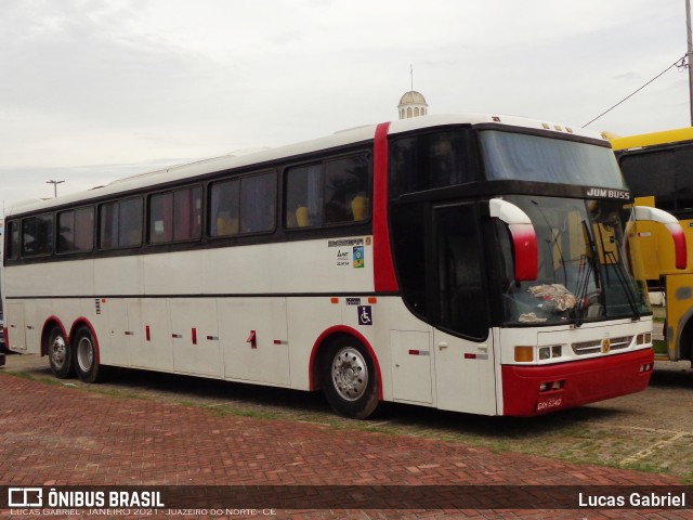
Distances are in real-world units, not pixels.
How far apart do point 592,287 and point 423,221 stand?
6.15 feet

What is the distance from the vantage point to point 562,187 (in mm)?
8812

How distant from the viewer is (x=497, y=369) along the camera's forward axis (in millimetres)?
8203

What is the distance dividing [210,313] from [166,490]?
5.47 m

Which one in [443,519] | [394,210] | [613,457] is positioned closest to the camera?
[443,519]

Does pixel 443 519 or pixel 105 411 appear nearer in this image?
pixel 443 519

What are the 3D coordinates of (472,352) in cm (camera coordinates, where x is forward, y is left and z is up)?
(841, -125, -92)

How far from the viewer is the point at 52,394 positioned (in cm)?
1351

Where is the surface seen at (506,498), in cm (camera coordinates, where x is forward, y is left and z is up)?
(623, -118, -176)

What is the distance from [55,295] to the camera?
53.3 ft

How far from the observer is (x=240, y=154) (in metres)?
12.2

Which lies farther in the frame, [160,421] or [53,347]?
[53,347]

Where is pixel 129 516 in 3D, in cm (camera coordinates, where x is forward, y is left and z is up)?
(619, 159, -187)

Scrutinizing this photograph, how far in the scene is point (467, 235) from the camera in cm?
848

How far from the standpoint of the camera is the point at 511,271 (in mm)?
8219

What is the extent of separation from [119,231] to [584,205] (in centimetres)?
836

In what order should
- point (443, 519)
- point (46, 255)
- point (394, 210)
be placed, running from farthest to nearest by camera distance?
1. point (46, 255)
2. point (394, 210)
3. point (443, 519)

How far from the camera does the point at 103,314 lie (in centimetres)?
1488

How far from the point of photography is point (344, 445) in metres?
8.34

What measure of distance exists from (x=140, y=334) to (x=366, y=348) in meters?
5.53

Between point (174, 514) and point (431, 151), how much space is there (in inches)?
182

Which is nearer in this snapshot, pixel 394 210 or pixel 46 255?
pixel 394 210

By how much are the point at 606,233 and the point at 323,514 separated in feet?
15.7
